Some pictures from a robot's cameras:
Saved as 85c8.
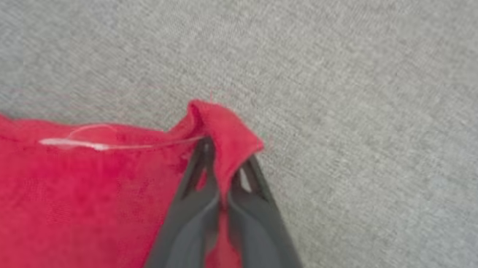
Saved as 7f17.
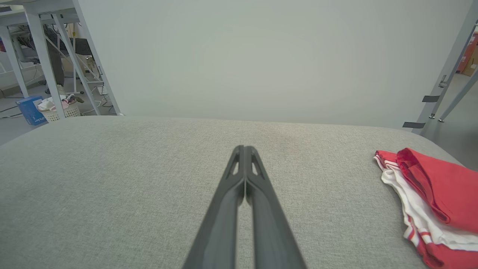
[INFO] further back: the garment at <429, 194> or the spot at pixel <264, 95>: the spot at pixel <264, 95>
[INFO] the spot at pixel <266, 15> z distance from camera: 51.8 cm
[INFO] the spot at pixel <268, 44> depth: 55.7 cm
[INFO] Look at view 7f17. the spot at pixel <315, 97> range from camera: 60.8 cm
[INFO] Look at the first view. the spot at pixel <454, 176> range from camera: 15.3 cm
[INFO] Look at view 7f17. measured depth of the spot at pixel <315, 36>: 51.7 cm
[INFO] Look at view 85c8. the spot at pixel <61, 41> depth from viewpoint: 14.5 cm
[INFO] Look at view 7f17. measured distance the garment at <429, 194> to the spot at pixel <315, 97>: 43.7 cm
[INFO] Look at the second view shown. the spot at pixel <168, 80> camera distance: 70.2 cm
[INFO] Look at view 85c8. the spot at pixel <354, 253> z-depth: 14.6 cm
